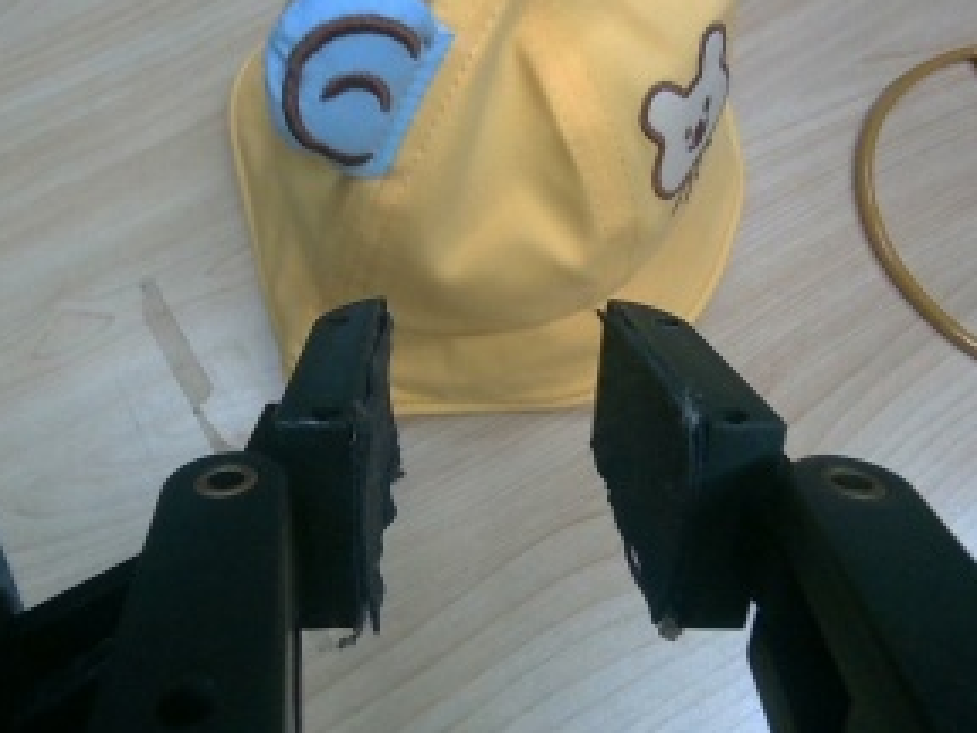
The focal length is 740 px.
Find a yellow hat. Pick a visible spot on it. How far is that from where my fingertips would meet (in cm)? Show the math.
Where the fingertips would meet: pixel (490, 388), depth: about 11.4 cm
Yellow hat: pixel (483, 134), depth: about 19.3 cm
Forward = object depth - fingertip depth = 19.3 - 11.4 = 7.9 cm
Right of the fingertips: about 0.5 cm
Down from the fingertips: about -6.1 cm
Total distance = sqrt(forward^2 + right^2 + down^2) = sqrt(7.9^2 + 0.5^2 + (-6.1)^2) = 10.0 cm
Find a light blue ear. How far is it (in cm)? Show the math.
Position in the image: (361, 42)
Edges: (275, 28), (417, 99)
Size in pixels = sqrt((417 - 275)^2 + (99 - 28)^2) = 159 px
Actual size: about 3.6 cm
Distance from the camera = focal length * actual size / size in pixels = 740 * 3.6 / 159 = 16.8 cm
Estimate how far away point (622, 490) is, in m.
0.096
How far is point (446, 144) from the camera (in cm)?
18.1
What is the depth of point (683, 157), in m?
0.215
